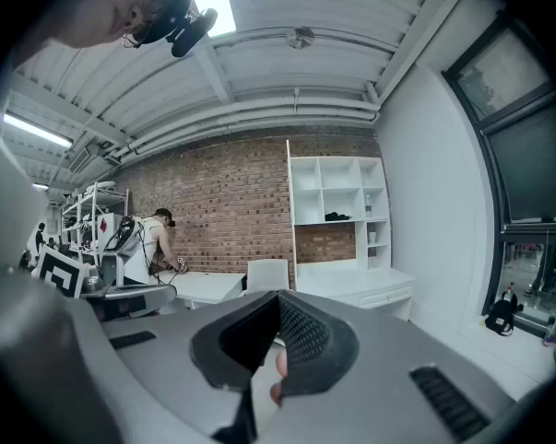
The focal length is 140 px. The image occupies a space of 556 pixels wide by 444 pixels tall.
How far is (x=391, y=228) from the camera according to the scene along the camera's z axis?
1457 millimetres

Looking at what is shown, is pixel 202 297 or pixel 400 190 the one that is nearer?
pixel 202 297

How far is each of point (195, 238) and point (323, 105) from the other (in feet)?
7.253

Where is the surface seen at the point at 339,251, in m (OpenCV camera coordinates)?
(0.719, 0.349, 1.527)

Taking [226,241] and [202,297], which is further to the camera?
[226,241]

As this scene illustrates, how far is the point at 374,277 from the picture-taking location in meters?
1.038

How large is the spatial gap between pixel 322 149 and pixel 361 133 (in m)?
0.708

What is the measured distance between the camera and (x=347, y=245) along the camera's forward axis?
1.526 meters

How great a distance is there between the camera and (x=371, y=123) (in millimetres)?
1410

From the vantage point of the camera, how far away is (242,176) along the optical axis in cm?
160.1

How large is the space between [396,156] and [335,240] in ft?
4.153

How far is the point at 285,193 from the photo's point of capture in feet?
5.170

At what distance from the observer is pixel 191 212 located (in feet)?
5.275

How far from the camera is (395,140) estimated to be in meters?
1.223

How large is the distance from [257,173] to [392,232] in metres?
1.802

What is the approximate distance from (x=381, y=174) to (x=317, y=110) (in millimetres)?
1001

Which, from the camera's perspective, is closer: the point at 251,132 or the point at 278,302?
the point at 278,302

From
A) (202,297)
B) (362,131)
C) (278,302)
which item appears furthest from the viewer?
(362,131)

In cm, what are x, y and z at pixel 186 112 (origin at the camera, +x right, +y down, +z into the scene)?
(-123.2, -147.9, 139.6)

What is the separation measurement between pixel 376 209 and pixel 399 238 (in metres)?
0.472

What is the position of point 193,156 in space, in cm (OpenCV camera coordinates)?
(-116.3, -90.6, 163.9)

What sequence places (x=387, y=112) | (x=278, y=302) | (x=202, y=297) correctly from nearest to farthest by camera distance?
(x=278, y=302)
(x=202, y=297)
(x=387, y=112)

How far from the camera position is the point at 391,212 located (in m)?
1.451
